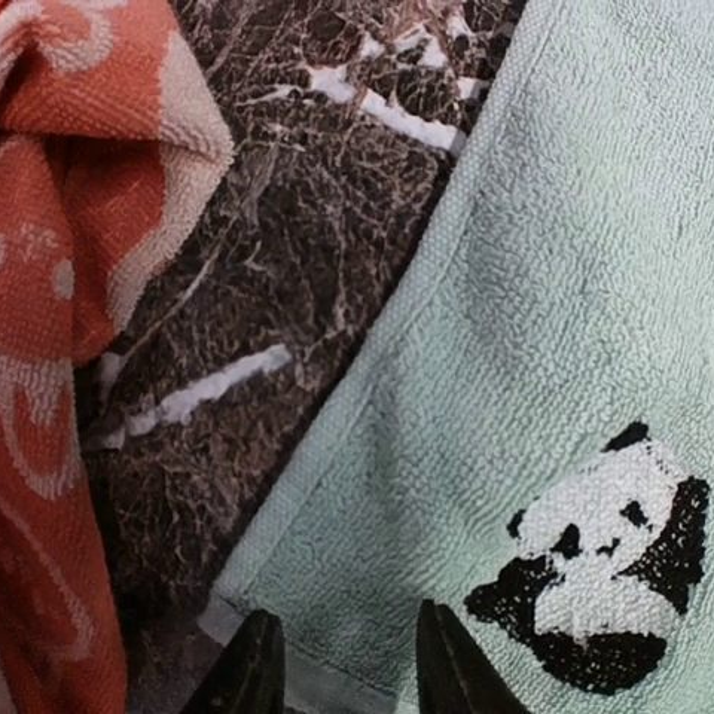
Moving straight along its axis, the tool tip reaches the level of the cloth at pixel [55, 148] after 3.2 centimeters.
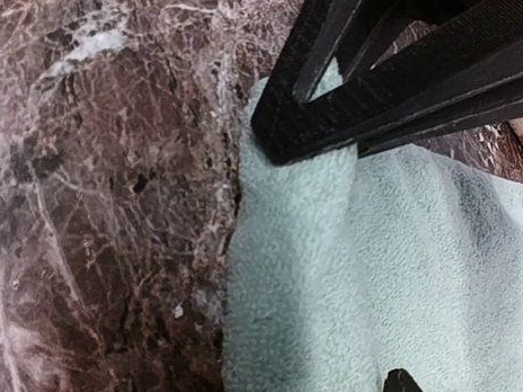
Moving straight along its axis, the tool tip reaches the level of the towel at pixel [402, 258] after 5.1 centimeters.
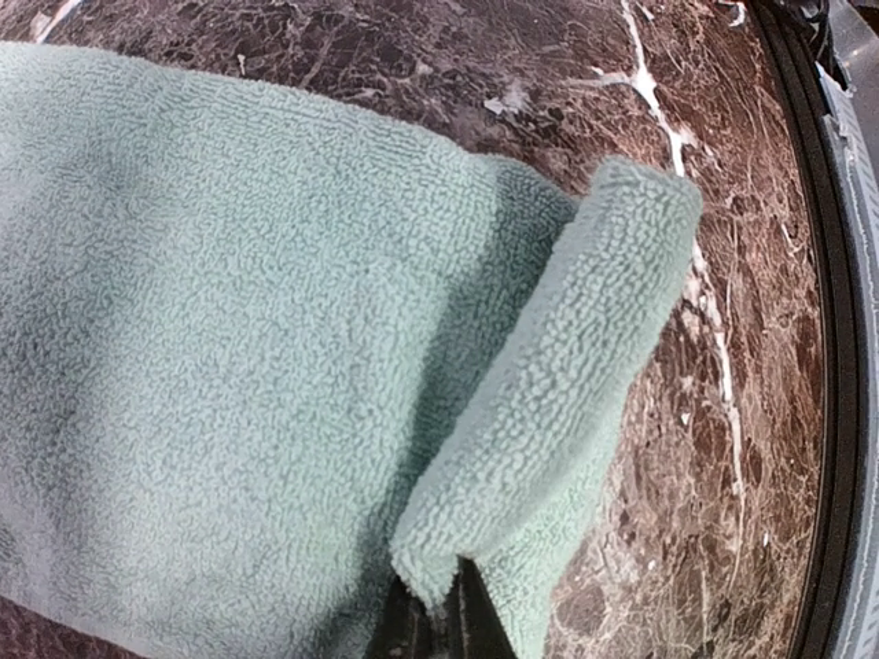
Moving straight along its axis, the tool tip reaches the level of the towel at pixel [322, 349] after 1.9 centimeters.
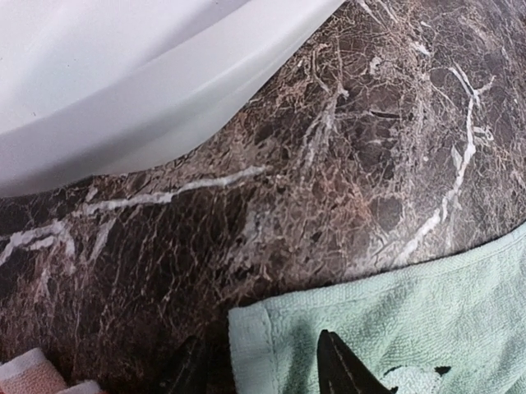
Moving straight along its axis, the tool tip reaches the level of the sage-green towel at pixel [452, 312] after 1.0 centimeters.
